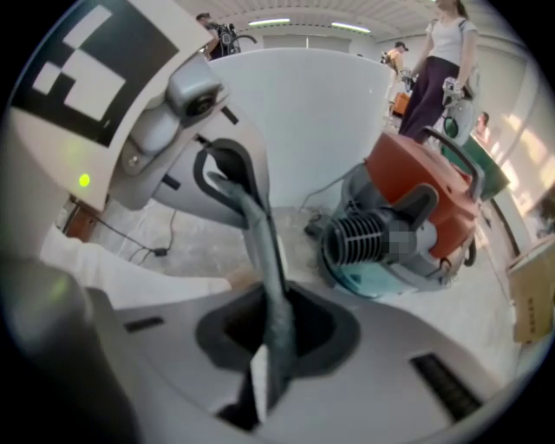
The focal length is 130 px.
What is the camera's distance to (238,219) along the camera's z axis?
122 millimetres

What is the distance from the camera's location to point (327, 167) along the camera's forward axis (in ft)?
1.44

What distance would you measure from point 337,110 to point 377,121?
136mm

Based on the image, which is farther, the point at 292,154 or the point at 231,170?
the point at 292,154

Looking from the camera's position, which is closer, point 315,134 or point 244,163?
point 244,163

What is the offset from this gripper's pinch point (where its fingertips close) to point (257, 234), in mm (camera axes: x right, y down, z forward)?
(-15, -37, 11)

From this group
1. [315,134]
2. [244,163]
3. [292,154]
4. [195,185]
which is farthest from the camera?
[292,154]

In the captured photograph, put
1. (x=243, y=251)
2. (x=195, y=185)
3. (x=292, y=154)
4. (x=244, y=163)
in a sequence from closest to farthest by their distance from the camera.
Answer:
1. (x=195, y=185)
2. (x=244, y=163)
3. (x=292, y=154)
4. (x=243, y=251)

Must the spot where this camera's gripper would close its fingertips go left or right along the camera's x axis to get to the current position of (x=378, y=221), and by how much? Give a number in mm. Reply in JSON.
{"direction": "right", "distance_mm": 103}

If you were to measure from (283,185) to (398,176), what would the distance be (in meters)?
0.43

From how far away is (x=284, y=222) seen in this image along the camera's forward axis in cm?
58.7

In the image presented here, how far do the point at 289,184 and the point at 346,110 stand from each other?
322 millimetres

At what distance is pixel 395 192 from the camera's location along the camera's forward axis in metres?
0.13

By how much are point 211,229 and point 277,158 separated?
0.43m

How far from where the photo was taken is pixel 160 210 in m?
0.64

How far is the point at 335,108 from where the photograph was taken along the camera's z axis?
0.898 ft

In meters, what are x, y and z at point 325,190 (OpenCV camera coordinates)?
(0.187, -0.115, 0.534)

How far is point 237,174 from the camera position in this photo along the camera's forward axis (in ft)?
0.41

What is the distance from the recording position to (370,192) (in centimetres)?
17.2

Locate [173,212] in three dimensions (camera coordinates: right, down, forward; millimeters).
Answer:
(-632, -30, 628)

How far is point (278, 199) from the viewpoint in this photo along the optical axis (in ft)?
1.96

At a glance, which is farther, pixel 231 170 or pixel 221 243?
pixel 221 243

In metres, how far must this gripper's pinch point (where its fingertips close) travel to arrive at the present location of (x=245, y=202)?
0.07

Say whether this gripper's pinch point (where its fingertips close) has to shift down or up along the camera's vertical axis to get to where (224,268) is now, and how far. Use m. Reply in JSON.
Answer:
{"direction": "down", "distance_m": 0.146}

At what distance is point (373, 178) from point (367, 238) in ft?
0.37

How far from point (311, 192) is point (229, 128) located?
49.2cm

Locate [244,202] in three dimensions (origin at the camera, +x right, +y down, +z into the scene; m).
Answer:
(-0.035, -0.014, 0.120)
